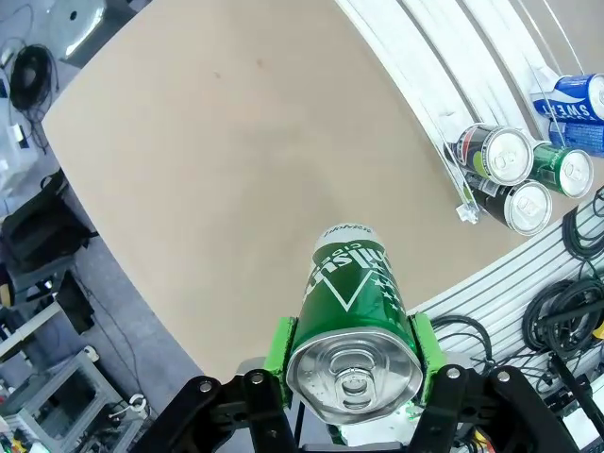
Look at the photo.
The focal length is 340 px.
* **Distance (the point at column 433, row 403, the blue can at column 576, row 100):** 38.2 cm
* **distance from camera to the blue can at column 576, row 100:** 27.3 cm
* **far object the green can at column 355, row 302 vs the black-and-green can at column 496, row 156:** The black-and-green can
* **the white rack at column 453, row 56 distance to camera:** 36.6 cm
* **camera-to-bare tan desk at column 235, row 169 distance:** 44.8 cm
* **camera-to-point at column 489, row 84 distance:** 37.0 cm
